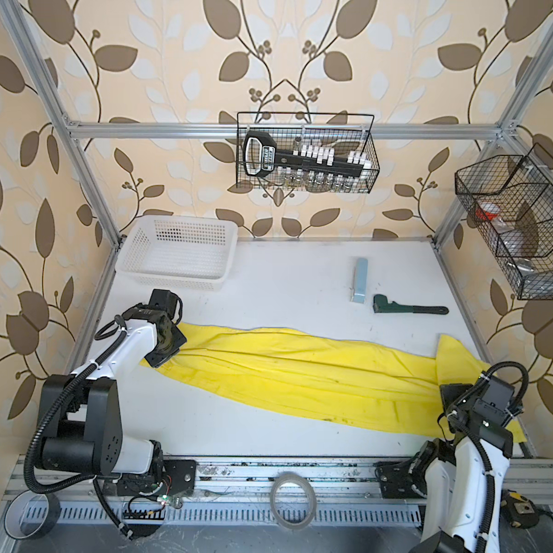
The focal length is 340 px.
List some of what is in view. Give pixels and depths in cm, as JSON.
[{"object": "white plastic basket", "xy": [161, 251], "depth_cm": 118.1}, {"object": "back black wire basket", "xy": [331, 151], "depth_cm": 83.1}, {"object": "black socket set holder", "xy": [261, 155], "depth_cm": 86.2}, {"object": "green pipe wrench", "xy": [380, 303], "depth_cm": 103.3}, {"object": "clear tape roll", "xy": [290, 477], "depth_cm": 78.4}, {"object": "side black wire basket", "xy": [549, 238], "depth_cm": 74.9}]
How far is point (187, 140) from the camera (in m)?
0.97
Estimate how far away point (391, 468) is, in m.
0.76
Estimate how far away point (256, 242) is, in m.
1.27
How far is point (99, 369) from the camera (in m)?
0.48
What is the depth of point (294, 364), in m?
0.89
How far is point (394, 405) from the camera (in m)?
0.85
